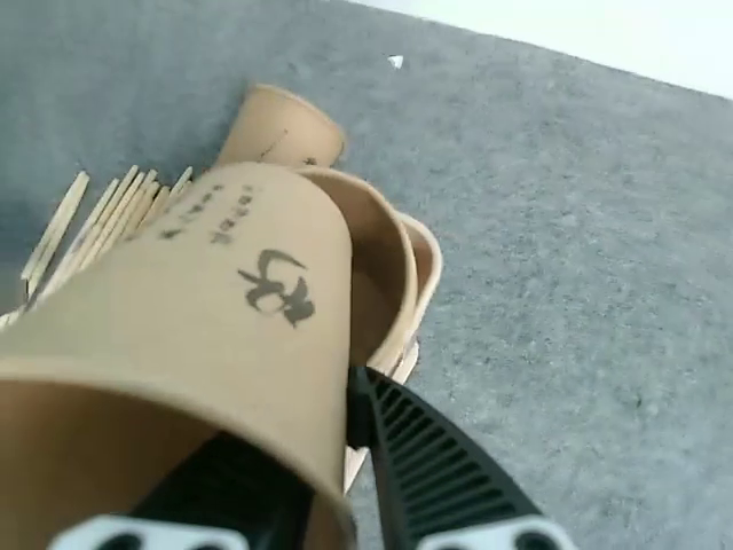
depth of the spot at pixel 360,126: 377mm
camera range to the spot at pixel 688,164: 364mm
Distance (the spot at pixel 617,233, the spot at pixel 688,164): 77mm
